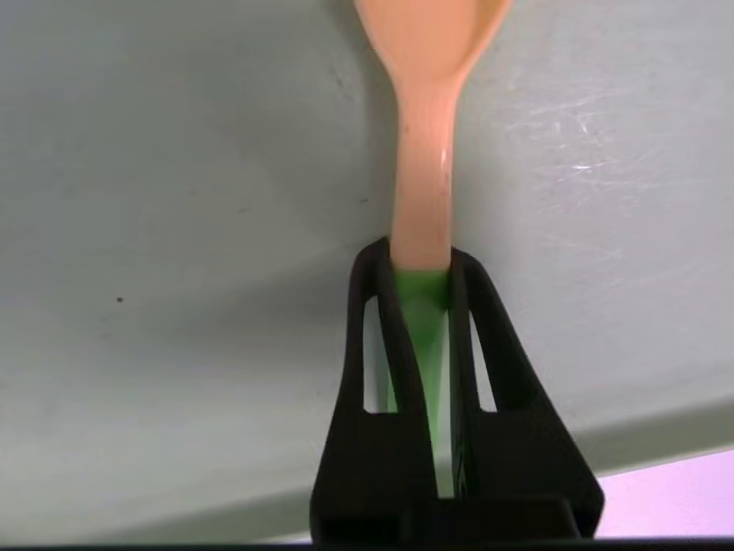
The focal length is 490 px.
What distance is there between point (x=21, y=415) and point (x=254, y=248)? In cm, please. 8.9 cm.
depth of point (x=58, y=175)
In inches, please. 4.5 in.
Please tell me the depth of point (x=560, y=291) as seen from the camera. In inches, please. 5.1 in.
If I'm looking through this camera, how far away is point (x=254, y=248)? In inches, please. 4.8 in.
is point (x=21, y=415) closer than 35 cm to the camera Yep.
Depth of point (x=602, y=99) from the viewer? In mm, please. 108 mm.
